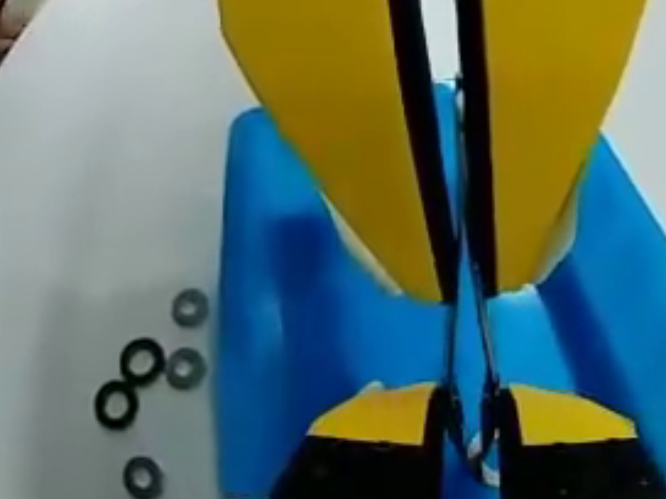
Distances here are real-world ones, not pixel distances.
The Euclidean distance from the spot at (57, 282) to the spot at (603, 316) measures 8.6 inches.
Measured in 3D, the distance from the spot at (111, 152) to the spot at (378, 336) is 6.9 inches.
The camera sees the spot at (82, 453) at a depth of 6.4 inches.
